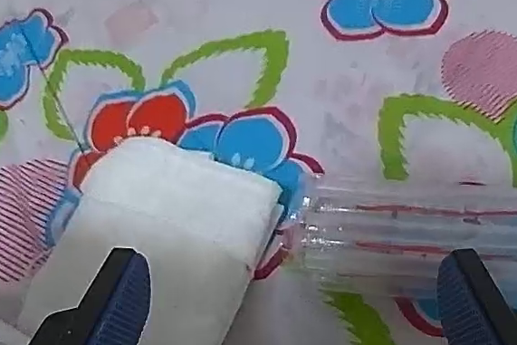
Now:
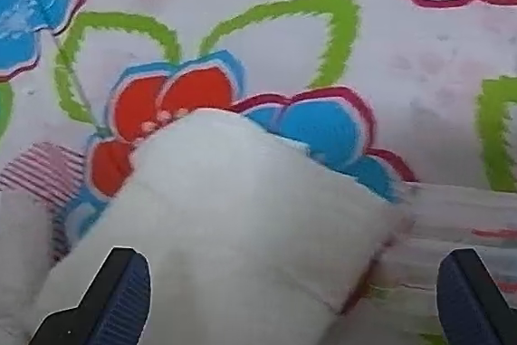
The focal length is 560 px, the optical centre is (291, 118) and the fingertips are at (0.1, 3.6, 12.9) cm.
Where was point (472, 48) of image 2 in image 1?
[379, 72]
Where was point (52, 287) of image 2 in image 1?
[43, 278]
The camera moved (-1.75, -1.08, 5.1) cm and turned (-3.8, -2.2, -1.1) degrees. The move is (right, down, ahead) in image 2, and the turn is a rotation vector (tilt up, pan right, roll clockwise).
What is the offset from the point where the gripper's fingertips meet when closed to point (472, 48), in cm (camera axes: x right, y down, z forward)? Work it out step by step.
Match in image 1: (379, 72)
Lens distortion: too large to triangulate
Depth: about 20.3 cm
Right of the camera: about 6.8 cm
Down from the camera: about -2.6 cm
From the fingertips = (right, down, depth) - fingertips = (6.8, -2.6, 20.3) - (0.1, 3.6, 12.9) = (6.7, -6.2, 7.4) cm
Between the fingers? no
